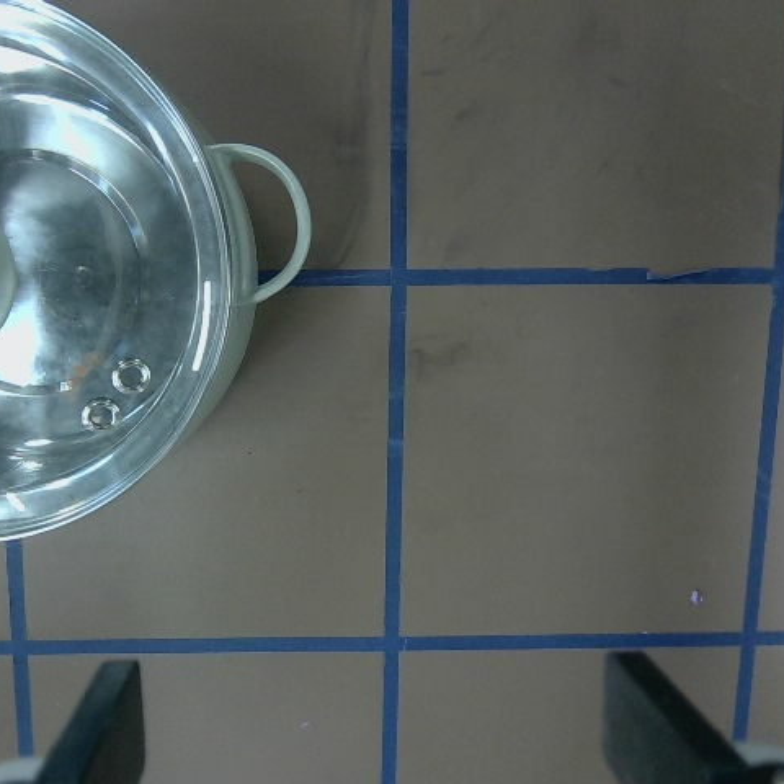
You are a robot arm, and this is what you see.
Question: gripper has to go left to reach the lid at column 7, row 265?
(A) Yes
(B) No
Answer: A

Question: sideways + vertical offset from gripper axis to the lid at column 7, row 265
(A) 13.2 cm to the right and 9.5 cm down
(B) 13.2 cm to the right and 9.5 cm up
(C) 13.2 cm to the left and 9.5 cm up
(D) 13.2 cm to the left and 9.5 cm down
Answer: C

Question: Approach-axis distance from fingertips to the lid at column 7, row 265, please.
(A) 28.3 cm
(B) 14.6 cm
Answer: B

